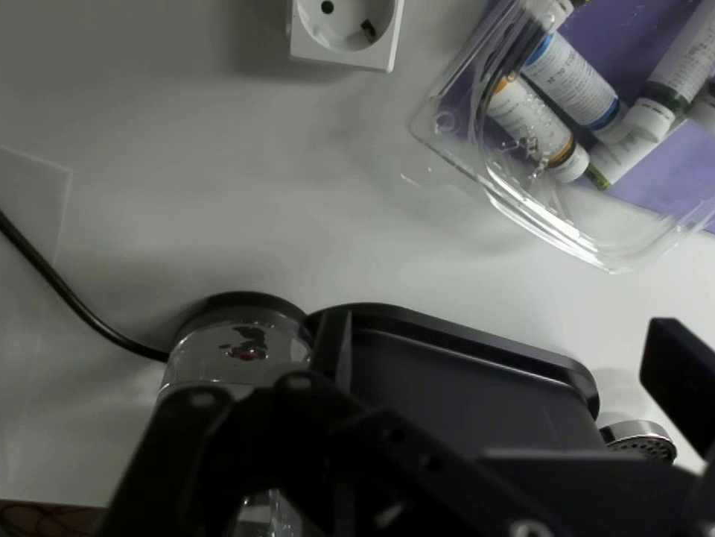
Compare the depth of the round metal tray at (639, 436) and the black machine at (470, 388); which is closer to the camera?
The black machine is nearer.
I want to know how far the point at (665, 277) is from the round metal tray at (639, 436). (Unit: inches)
About 6.0 in.
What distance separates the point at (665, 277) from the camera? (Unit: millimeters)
Close to 376 mm.
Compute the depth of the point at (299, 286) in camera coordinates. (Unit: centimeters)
Approximately 36.0 cm.
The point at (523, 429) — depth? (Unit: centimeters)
Somewhere near 36.1 cm.
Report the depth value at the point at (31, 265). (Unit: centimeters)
The depth is 33.5 cm.
